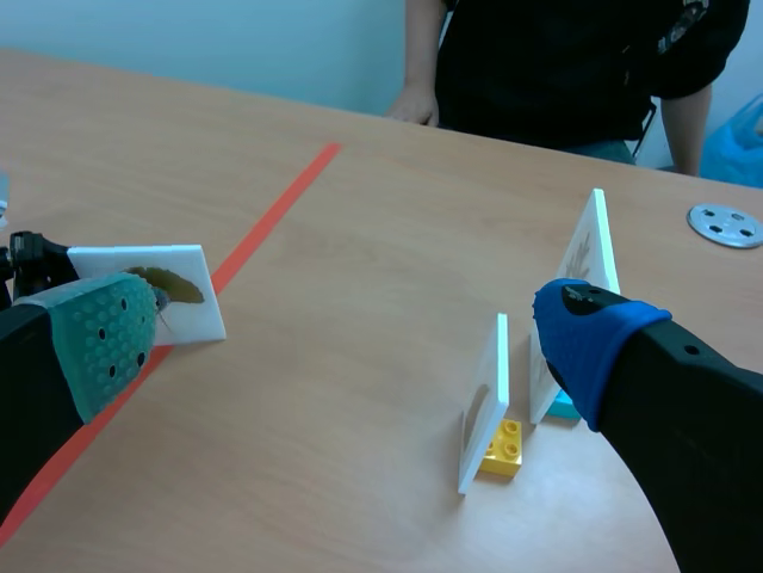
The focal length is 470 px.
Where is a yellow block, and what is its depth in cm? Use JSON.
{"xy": [502, 458], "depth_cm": 30.9}
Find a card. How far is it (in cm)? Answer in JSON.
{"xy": [589, 257], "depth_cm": 27.7}
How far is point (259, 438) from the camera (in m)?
0.335
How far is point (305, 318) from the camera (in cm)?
41.5
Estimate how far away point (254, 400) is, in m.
0.357
